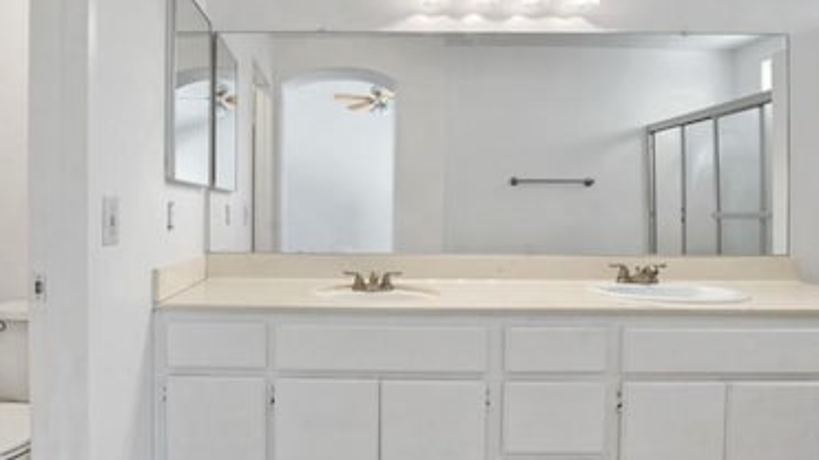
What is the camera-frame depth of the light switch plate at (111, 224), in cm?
146.6
